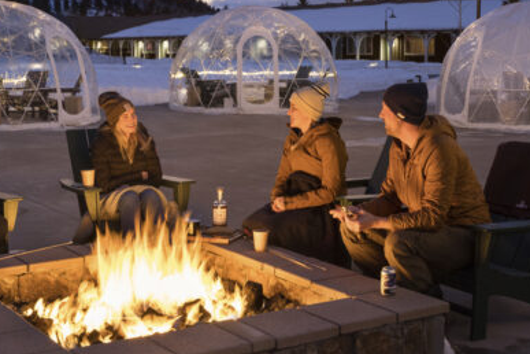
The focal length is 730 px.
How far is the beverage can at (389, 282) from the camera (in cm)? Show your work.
Opposite edges: (388, 265), (387, 295)
Real size ≈ 14.7 cm
Apparent size = √((388 − 387)² + (295 − 265)²) = 30 px
Distance from the camera = focal length × real size / apparent size = 730 × 14.7 / 30 = 357.7 cm
